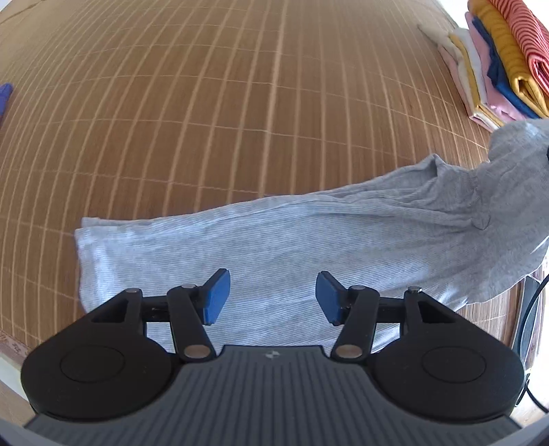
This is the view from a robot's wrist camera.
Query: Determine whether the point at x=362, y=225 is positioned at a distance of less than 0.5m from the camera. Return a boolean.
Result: True
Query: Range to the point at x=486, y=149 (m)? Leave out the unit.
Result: 0.277
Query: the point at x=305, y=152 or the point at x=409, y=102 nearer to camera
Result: point at x=305, y=152
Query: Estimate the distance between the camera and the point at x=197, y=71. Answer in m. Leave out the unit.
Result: 0.236
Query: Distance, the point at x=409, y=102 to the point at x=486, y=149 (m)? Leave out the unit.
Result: 0.156
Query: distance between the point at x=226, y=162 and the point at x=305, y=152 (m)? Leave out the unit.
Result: 0.072
